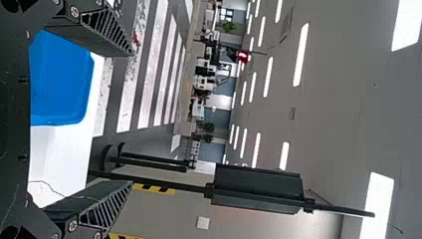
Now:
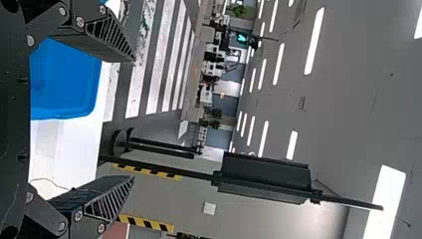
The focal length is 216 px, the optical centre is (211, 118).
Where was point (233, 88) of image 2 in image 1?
[225, 101]
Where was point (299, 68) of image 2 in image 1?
[287, 80]
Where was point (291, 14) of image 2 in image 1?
[277, 30]
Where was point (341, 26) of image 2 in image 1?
[325, 40]
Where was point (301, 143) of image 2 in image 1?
[293, 154]
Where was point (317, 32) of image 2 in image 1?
[304, 46]
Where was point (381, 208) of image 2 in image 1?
[373, 215]
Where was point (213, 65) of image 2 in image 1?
[204, 79]
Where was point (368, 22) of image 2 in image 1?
[350, 36]
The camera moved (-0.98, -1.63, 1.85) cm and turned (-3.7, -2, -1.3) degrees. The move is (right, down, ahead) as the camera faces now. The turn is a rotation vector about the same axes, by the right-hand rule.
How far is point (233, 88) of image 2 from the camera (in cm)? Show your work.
In image 1: (225, 101)
Lens distortion: small
Without the rotation = (225, 101) rotated by (3.7, 2, 1.3) degrees = (233, 87)
Disparity in y = 87 - 88 = -1 px, too small to triangulate
Estimated depth ≈ 990.6 cm
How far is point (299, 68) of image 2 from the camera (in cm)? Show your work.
In image 1: (287, 80)
Lens distortion: small
Without the rotation = (287, 80) rotated by (3.7, 2, 1.3) degrees = (298, 67)
Disparity in x = 298 - 299 = -1 px, too small to triangulate
Estimated depth ≈ 464.3 cm
